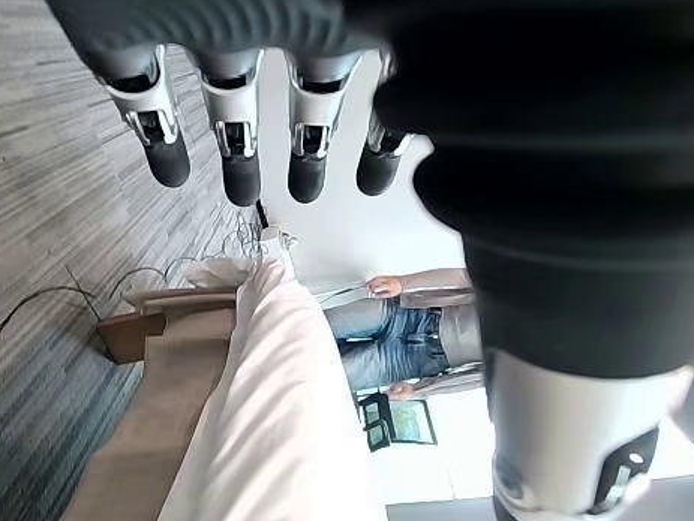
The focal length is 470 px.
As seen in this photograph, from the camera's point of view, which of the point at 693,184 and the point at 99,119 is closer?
the point at 693,184

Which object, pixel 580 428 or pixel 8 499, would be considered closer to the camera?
pixel 580 428

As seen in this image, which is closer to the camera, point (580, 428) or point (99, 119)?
point (580, 428)

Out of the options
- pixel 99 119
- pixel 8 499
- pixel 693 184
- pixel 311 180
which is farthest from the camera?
pixel 99 119

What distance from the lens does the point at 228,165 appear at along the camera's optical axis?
0.589 feet

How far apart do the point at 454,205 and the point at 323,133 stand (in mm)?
89

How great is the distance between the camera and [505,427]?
4.72 inches

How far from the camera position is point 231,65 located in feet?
0.424

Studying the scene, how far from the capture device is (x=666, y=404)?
4.02 inches

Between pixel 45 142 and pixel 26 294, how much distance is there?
36.0 cm

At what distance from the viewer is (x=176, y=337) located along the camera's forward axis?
105.0 cm

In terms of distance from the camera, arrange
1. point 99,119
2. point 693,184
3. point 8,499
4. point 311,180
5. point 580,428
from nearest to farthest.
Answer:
1. point 693,184
2. point 580,428
3. point 311,180
4. point 8,499
5. point 99,119

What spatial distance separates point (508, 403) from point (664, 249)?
5.6 centimetres

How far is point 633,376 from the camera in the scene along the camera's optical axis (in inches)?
3.59

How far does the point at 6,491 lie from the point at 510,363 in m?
0.951

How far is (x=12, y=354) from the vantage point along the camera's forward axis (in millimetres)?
814

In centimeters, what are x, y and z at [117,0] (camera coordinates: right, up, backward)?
(-4.1, 4.6, -8.5)

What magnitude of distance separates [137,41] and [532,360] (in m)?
0.104

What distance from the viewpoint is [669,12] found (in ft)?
0.192

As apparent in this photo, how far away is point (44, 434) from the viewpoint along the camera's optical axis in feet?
2.758

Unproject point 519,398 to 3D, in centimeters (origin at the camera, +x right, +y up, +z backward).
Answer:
(4.0, -3.2, -11.1)

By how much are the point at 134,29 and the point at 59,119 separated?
1.218m

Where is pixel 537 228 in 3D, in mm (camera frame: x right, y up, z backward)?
(30, 5, -77)
